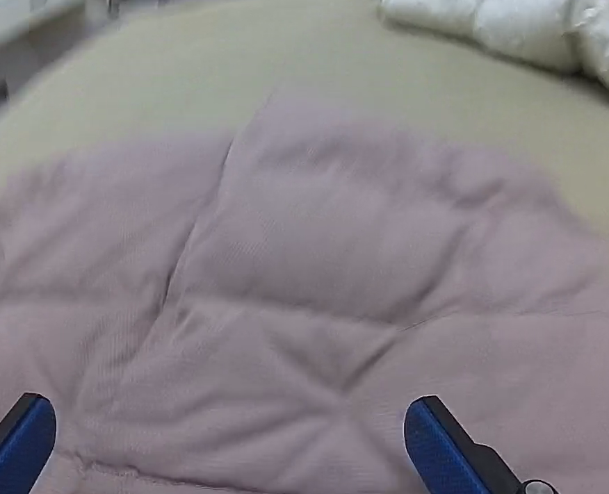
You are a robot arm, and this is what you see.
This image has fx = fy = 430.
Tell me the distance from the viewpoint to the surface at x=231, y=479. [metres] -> Somewhere near 0.189 metres.
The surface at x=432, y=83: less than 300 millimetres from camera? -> No
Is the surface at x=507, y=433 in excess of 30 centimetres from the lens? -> No
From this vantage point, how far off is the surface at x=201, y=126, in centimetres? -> The camera is 55.0 centimetres from the surface at x=201, y=126.
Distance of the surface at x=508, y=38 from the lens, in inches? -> I'd estimate 20.9 inches.
